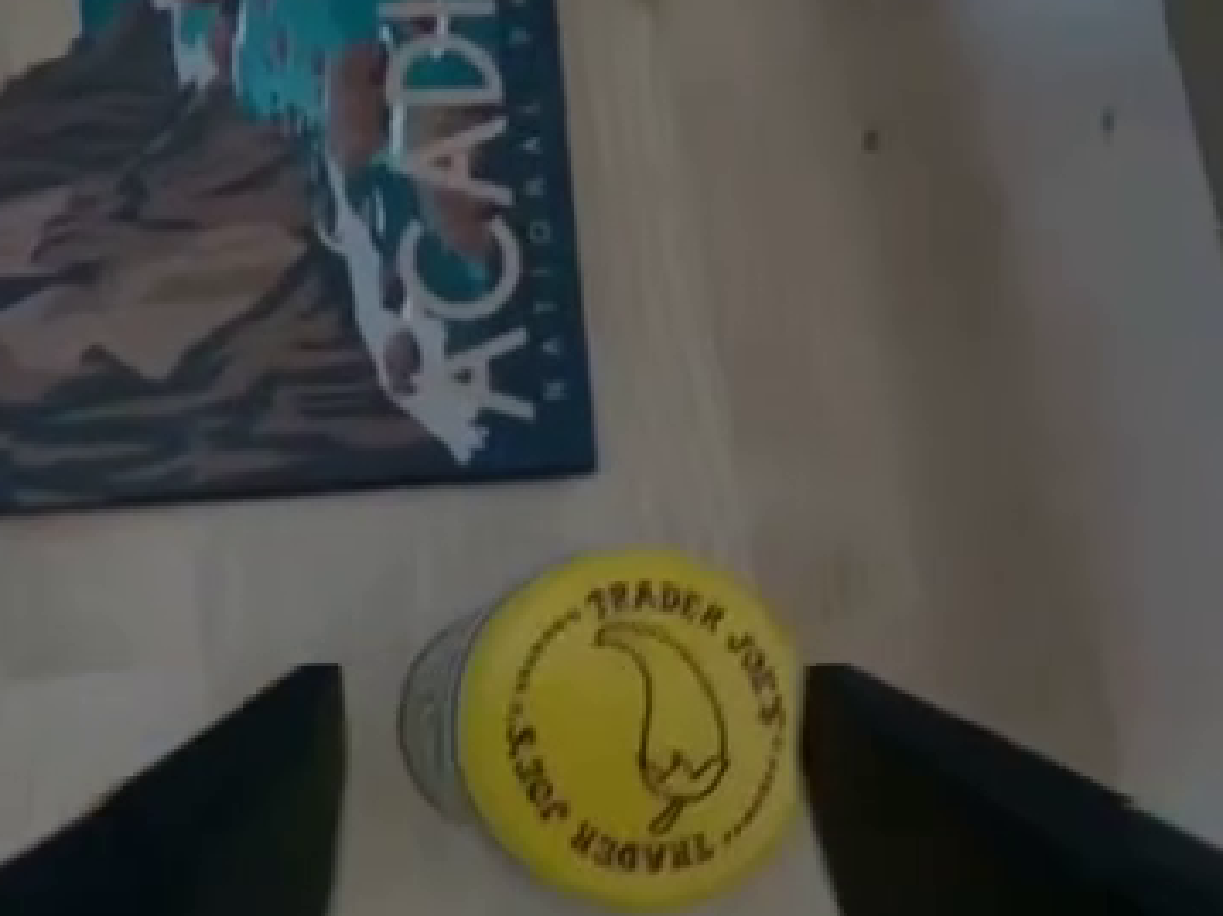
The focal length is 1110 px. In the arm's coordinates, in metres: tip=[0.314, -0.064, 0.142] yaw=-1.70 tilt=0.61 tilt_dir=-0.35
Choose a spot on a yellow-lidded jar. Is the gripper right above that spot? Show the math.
Yellow-lidded jar: pixel (640, 726)
Going straight down, the gripper lands at: (513, 725)
Gap right in the picture ≈ 0.017 m
Gap up in the picture ≈ 0.000 m
Picture right, in the arm's axes = (cos(yaw), sin(yaw)) = (cos(-1.70), sin(-1.70)) = (-0.129, -0.992)
Picture up, in the arm's axes = (-sin(yaw), cos(yaw)) = (0.992, -0.129)
Move = gap right × picture right + gap up × picture up = 0.017 × (-0.129, -0.992) + 0.000 × (0.992, -0.129) = (-0.002, -0.017) m
Goal = tip + move = (0.314, -0.064) + (-0.002, -0.017) = (0.312, -0.081) m
Distance to move = √((-0.002)² + (-0.017)²) = 0.017 m
Lined up (within 0.02 m)? 0.017 < 0.02, so yes
